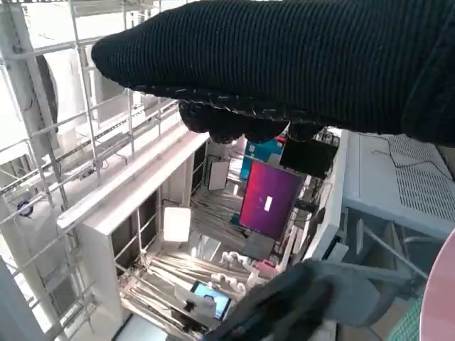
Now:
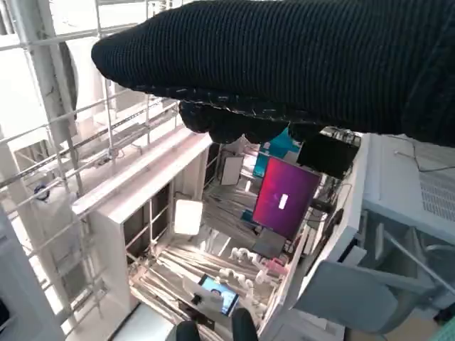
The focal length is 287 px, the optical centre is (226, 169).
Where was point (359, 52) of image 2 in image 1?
on the gripper
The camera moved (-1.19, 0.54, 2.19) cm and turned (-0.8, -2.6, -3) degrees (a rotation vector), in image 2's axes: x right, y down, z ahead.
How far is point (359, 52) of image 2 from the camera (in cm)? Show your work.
In image 1: it moves with the camera, so can't triangulate
Depth by eye ≈ 5.4 cm
